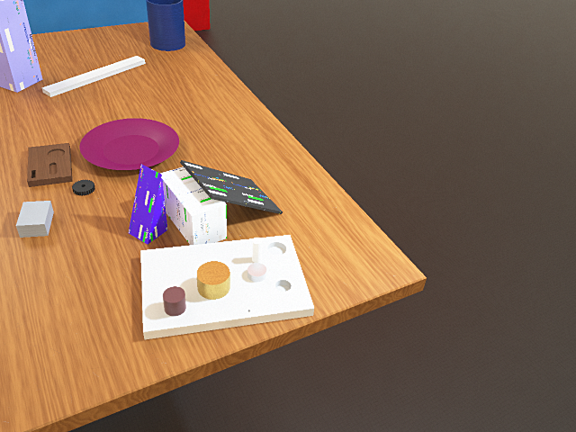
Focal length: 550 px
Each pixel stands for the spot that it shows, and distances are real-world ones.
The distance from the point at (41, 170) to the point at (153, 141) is 195mm.
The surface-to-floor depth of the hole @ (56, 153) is 3mm.
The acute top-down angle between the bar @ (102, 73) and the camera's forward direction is 37°.
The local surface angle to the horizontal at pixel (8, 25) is 90°.
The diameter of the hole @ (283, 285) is 22mm.
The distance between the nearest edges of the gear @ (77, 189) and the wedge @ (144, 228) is 115mm.
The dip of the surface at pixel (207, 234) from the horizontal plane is 90°.
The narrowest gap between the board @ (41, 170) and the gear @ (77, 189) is 14mm.
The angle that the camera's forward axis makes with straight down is 50°.
